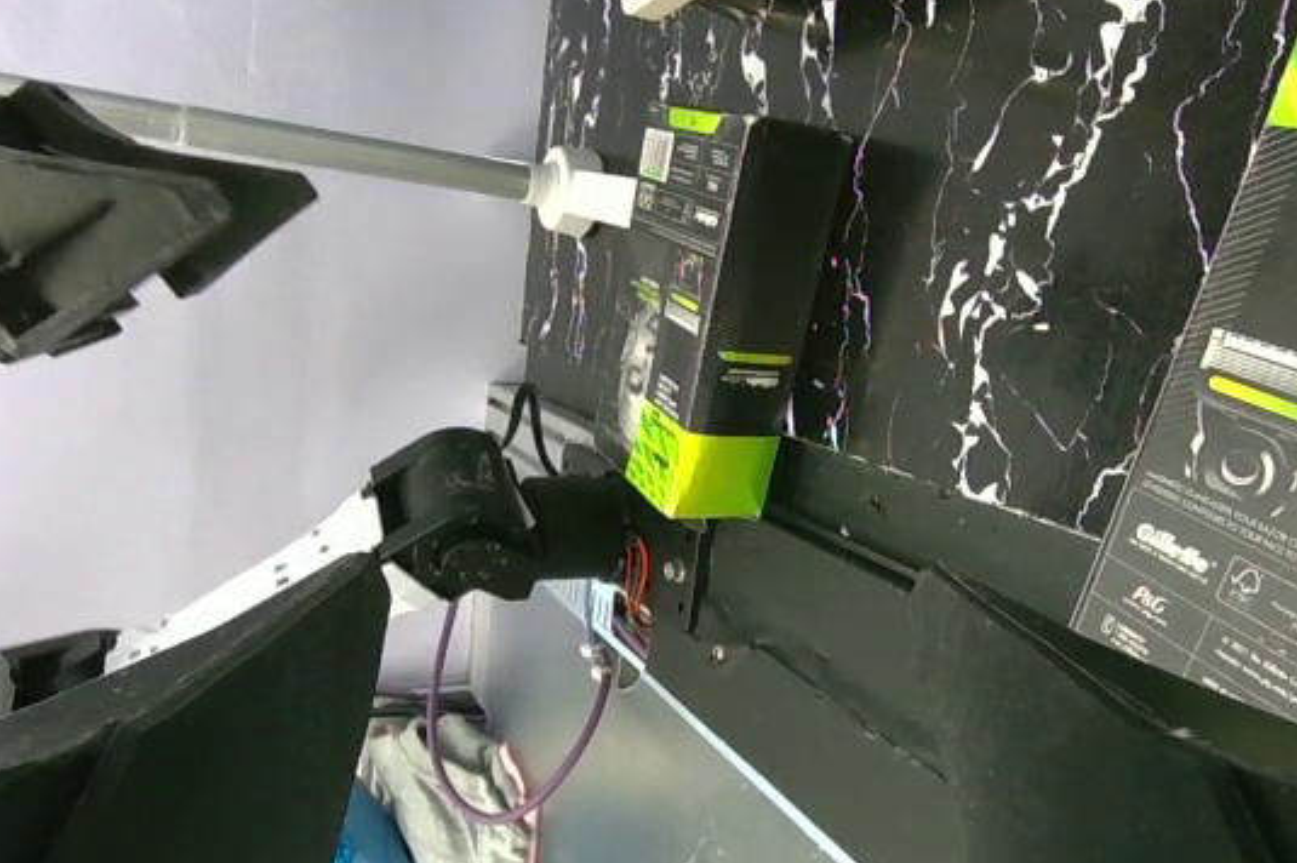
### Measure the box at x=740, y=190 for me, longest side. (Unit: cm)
18 cm

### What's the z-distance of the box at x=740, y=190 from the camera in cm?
39 cm

